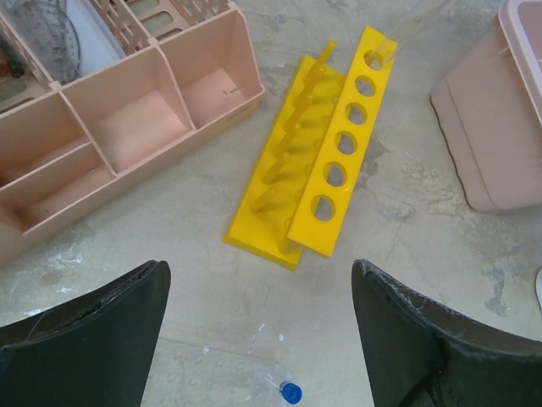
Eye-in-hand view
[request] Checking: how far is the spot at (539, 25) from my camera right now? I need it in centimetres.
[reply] 39.5 cm
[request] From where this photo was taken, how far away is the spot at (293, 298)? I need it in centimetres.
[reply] 35.9 cm
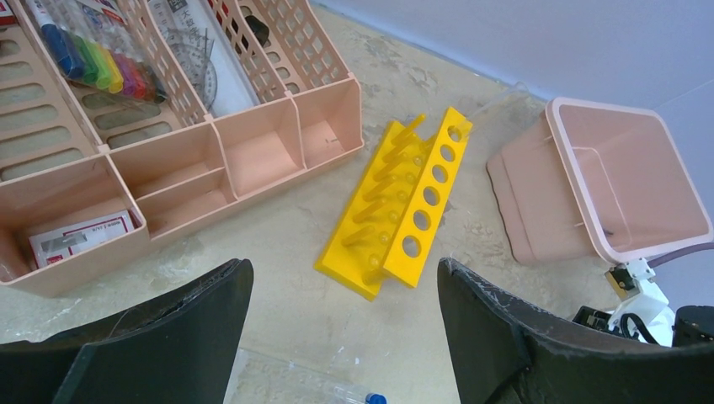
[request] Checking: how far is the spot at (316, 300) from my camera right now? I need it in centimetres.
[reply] 38.3 cm
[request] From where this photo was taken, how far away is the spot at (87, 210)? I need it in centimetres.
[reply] 31.1 cm
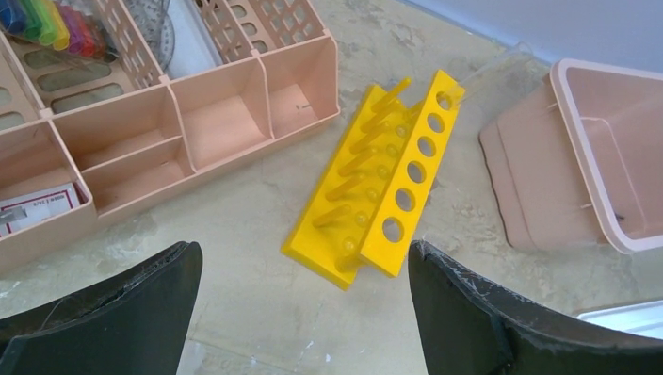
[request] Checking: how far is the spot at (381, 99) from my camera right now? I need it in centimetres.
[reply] 45.1 cm
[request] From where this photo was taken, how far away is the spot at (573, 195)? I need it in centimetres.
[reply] 42.4 cm
